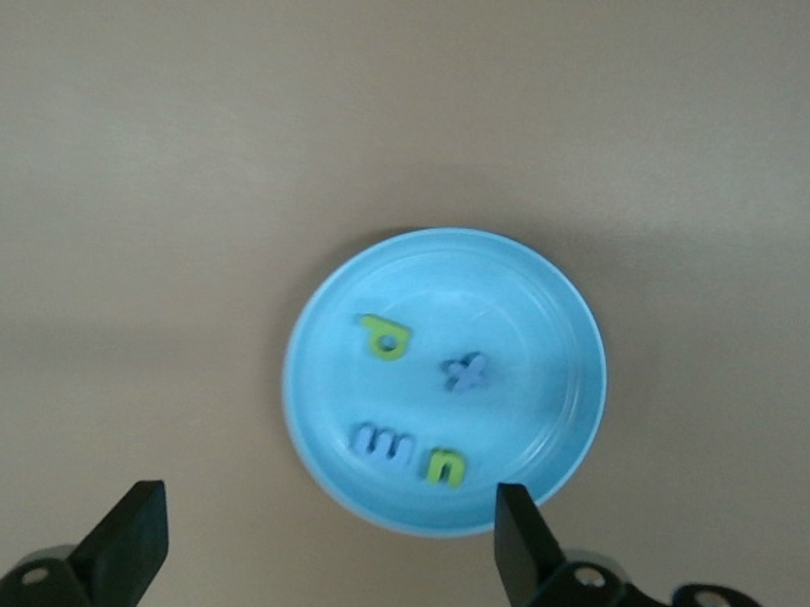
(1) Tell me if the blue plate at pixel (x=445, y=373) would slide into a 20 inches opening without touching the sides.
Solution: yes
